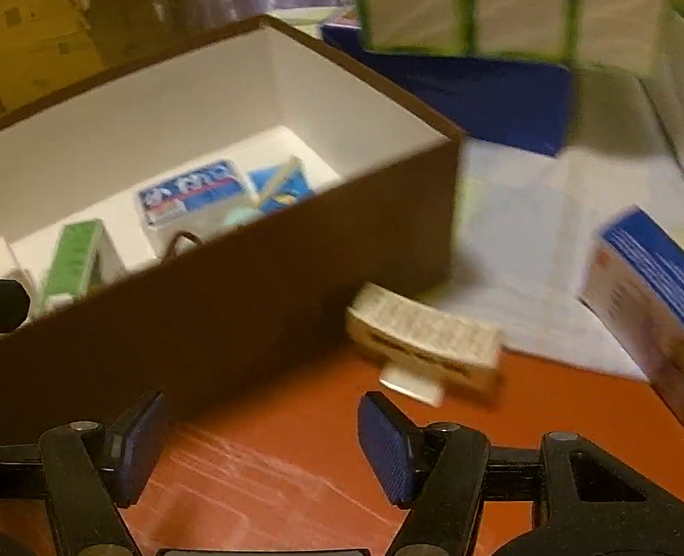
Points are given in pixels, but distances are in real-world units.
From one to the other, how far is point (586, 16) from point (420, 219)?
221mm

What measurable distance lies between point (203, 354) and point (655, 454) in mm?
263

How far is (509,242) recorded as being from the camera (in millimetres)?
377

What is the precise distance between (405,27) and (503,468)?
37.0 cm

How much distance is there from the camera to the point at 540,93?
1.321ft

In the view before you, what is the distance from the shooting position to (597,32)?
0.350 meters

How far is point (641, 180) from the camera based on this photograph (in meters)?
0.414

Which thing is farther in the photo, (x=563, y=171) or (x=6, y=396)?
(x=563, y=171)

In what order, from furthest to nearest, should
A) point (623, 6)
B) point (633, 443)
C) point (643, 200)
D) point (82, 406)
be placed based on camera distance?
1. point (643, 200)
2. point (623, 6)
3. point (633, 443)
4. point (82, 406)

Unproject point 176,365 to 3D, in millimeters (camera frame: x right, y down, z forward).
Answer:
(-84, 45, 265)

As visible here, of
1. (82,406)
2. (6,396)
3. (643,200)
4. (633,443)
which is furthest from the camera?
(643,200)

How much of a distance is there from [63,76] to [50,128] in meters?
0.843

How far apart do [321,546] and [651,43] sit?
415 mm

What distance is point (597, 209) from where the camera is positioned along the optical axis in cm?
39.2

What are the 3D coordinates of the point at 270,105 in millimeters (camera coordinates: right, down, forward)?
(-63, -158, 476)

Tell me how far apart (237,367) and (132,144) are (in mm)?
240

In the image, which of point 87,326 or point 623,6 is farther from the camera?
point 623,6

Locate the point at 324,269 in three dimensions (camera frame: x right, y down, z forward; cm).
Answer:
(-0.9, -0.4, 28.0)

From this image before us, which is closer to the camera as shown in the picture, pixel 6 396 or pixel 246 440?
pixel 6 396

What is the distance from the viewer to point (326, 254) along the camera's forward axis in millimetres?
274

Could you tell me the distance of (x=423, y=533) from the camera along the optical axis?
0.066 metres

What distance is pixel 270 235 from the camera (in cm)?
24.5

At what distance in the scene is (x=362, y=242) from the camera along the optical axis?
0.930 feet
